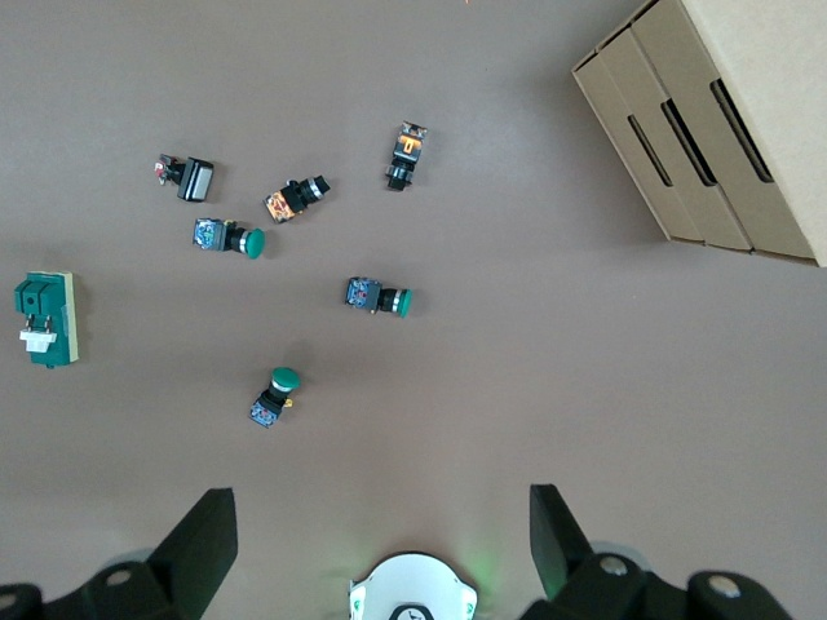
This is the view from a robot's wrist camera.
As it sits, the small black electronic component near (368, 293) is 3.0 cm tall.
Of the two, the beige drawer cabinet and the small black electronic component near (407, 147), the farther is the small black electronic component.
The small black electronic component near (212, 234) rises 3.2 cm from the table.
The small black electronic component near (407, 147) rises 3.5 cm from the table.
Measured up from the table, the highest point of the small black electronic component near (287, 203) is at 2.7 cm.
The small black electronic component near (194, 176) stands 3.3 cm high.
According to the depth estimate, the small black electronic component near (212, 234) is 60.4 cm from the camera.
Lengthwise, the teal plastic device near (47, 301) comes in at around 12.1 cm.
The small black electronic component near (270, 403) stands 3.2 cm high.
